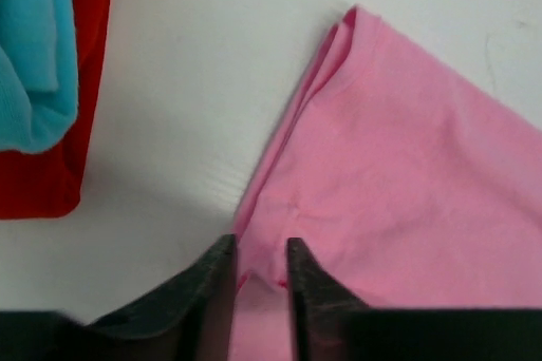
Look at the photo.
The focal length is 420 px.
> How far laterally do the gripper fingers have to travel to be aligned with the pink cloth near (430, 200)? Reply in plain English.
In the left-right direction, the pink cloth is displaced from the claw by 3.3 in to the right.
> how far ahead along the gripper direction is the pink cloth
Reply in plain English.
The pink cloth lies ahead of the gripper tips, along the gripper axis, by 2.1 in.
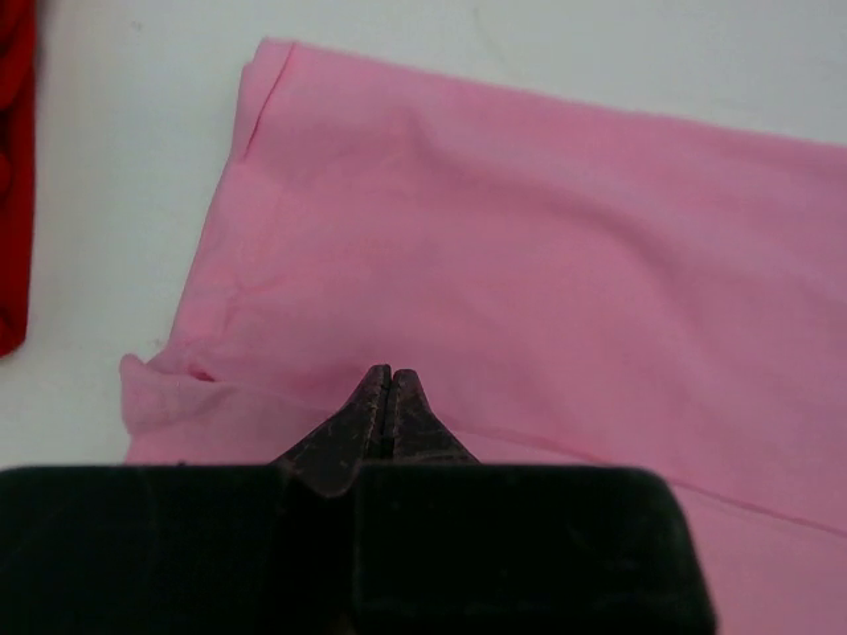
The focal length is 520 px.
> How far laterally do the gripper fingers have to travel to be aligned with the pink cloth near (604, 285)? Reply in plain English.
In the left-right direction, the pink cloth is displaced from the claw by 2.9 in to the right.
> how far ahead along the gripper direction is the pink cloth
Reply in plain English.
The pink cloth lies ahead of the gripper tips, along the gripper axis, by 1.9 in.
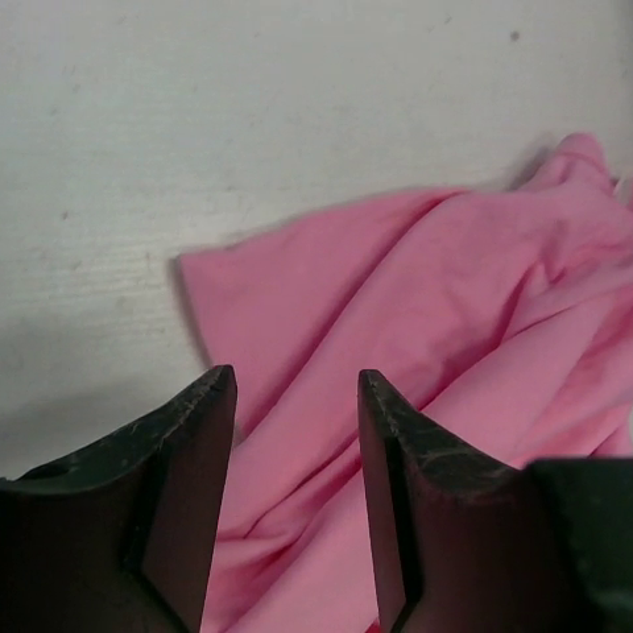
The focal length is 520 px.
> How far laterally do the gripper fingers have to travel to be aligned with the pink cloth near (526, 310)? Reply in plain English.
In the left-right direction, the pink cloth is displaced from the claw by 4.8 in to the right.
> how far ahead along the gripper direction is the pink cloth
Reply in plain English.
The pink cloth lies ahead of the gripper tips, along the gripper axis, by 4.0 in.
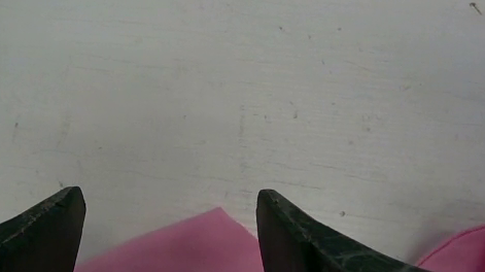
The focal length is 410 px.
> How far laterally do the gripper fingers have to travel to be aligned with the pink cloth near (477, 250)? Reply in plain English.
In the left-right direction, the pink cloth near (477, 250) is displaced from the claw by 6.2 in to the right.
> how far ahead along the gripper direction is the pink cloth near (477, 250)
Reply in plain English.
The pink cloth near (477, 250) lies ahead of the gripper tips, along the gripper axis, by 0.4 in.
